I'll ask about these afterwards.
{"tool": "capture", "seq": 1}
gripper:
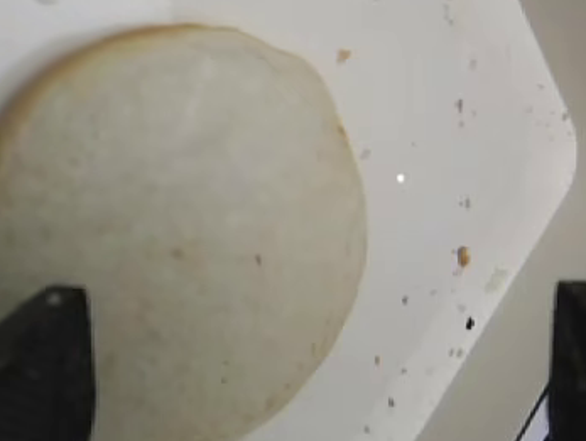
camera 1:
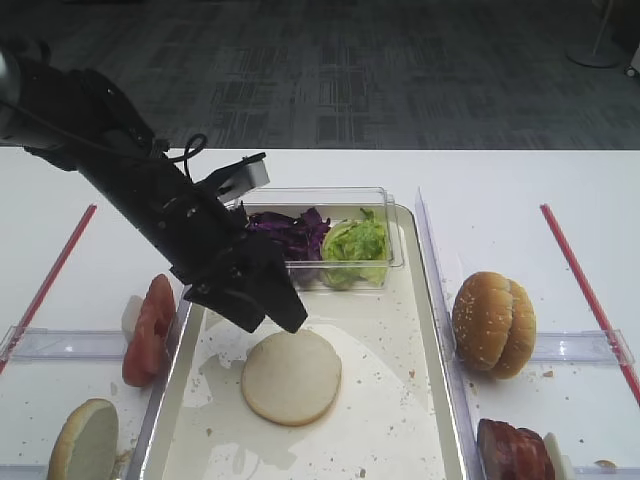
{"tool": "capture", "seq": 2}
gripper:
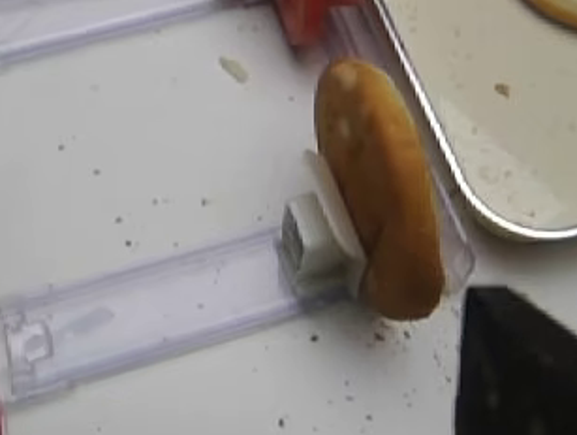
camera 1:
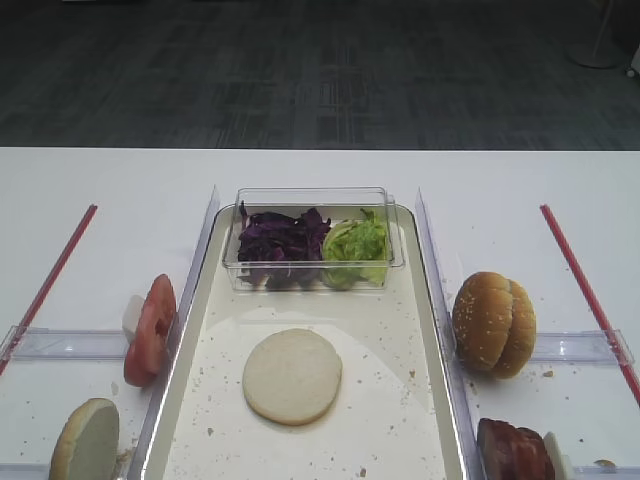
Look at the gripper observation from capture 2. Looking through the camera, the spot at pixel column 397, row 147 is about 26.6 cm away.
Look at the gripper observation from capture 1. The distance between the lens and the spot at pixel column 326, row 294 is 20.5 cm.
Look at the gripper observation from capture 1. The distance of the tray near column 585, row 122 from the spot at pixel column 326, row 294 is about 12.7 cm.
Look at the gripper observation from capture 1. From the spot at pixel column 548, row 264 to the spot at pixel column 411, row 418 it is 7.0 cm.
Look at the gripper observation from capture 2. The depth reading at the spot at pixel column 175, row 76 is 37.8 cm.
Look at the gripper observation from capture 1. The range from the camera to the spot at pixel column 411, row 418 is 25.3 cm.
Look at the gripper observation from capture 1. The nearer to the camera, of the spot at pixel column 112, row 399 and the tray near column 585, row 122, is the spot at pixel column 112, row 399.
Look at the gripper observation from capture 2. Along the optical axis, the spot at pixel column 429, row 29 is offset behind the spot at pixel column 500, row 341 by 28.2 cm.
